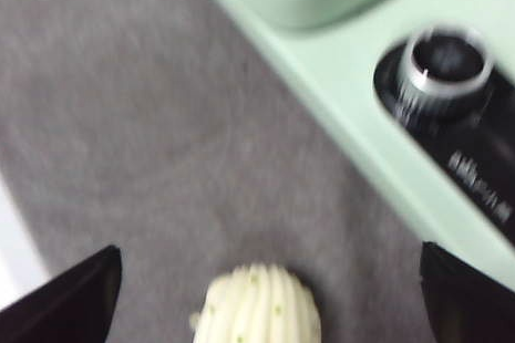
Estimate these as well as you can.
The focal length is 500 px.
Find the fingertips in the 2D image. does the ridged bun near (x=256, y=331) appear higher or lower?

Lower.

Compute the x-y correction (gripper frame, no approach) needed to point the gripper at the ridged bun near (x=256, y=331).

Left by 0.6 centimetres; down by 6.9 centimetres.

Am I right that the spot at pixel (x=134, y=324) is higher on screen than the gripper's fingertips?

No.

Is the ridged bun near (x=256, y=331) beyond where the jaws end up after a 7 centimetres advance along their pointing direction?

No.

